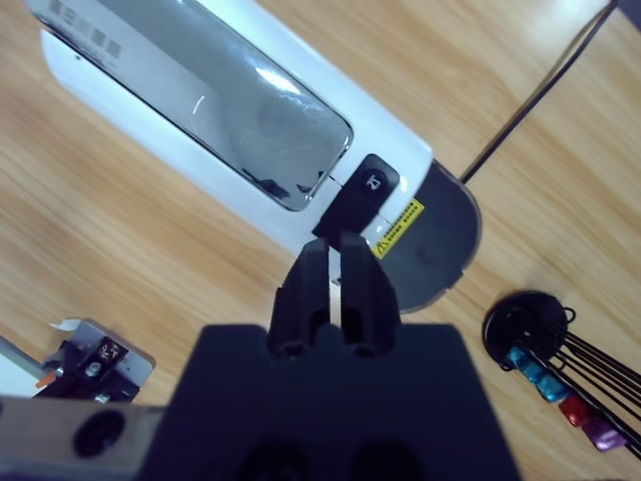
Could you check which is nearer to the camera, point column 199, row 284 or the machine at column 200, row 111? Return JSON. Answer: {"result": "machine at column 200, row 111"}
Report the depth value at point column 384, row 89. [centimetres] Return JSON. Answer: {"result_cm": 33.6}
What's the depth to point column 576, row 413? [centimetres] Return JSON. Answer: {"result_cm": 26.9}
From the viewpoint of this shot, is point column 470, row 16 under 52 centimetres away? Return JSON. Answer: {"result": true}
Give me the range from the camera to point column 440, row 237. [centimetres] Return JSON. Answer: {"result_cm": 20.0}
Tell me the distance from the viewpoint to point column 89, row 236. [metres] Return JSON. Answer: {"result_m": 0.366}
